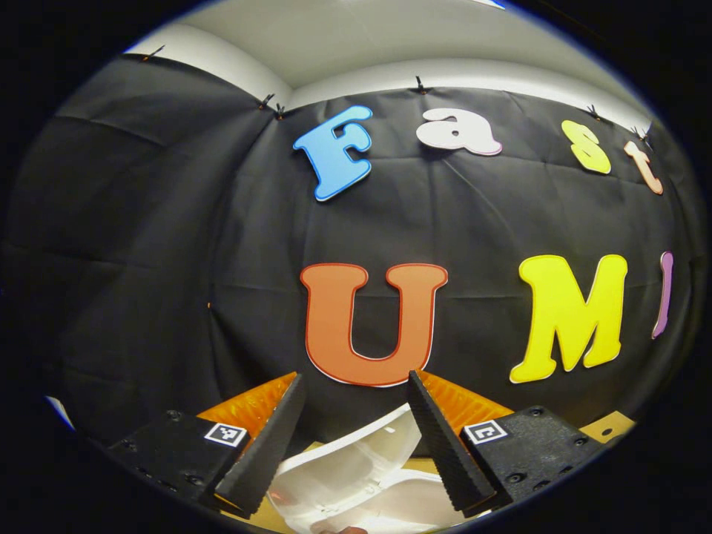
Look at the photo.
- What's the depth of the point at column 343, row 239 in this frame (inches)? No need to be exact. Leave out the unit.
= 21
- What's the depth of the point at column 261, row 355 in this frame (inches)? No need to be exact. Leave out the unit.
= 19
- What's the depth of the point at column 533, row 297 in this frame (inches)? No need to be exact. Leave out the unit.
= 15
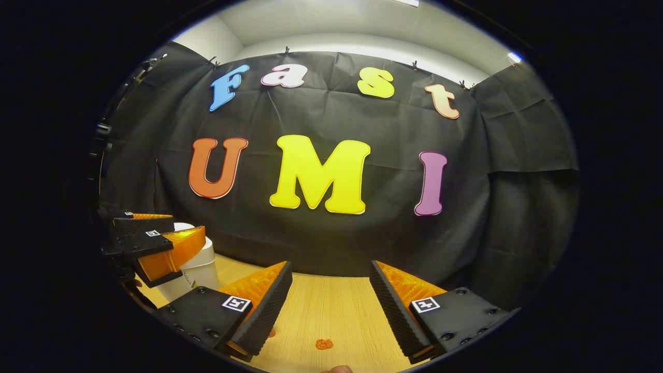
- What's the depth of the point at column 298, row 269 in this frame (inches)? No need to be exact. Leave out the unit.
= 24
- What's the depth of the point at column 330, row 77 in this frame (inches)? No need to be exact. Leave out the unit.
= 24
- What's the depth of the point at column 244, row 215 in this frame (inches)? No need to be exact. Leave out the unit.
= 23
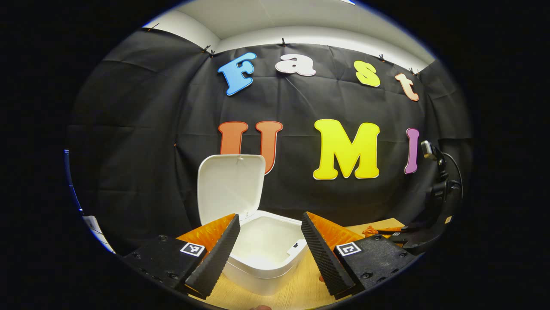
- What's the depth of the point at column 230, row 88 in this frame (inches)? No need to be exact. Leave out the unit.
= 26
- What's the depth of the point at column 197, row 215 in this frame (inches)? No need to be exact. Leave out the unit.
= 24
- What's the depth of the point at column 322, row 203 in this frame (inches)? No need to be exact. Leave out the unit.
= 23
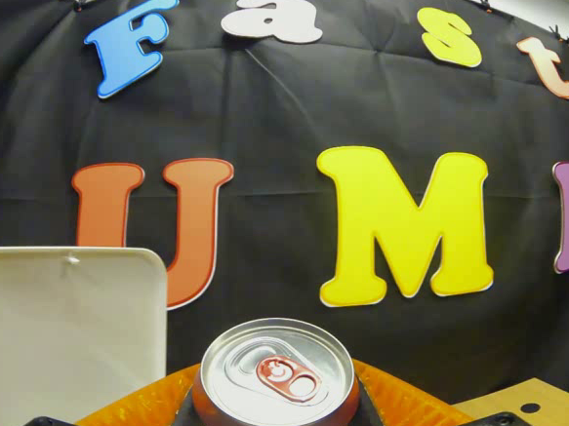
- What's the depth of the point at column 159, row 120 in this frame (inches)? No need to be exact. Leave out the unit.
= 22
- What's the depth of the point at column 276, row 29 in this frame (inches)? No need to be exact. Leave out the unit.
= 24
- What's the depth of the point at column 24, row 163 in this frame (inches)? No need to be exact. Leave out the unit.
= 19
